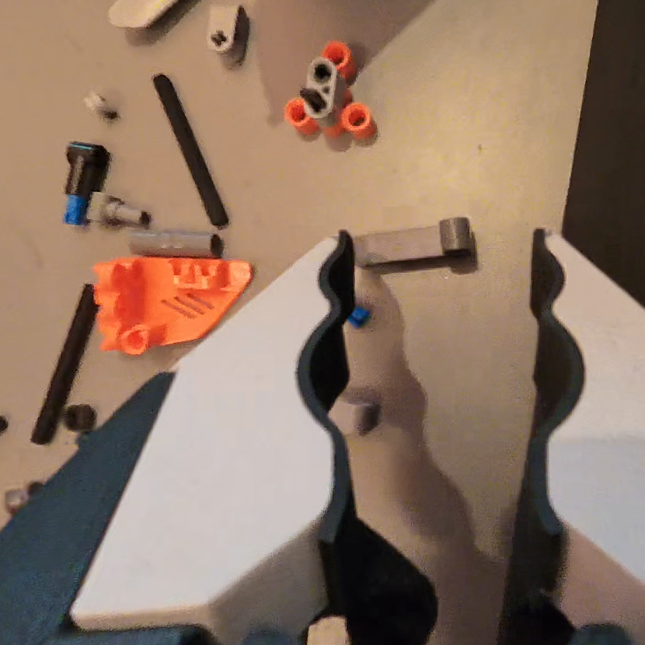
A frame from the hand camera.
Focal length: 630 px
**Question:** Give the depth of the grey beam at (414, 242) relative to the camera. Reply in plain English.
**Answer:** About 6.4 inches from the camera.

**Question:** Measure how far the grey beam at (414, 242) and the spot at (174, 62) are from each other. Reply in plain English.
**Answer:** I get 3.5 inches.

**Question:** The spot at (632, 21) — depth? Reply in plain English.
**Answer:** Maybe 5.4 inches.

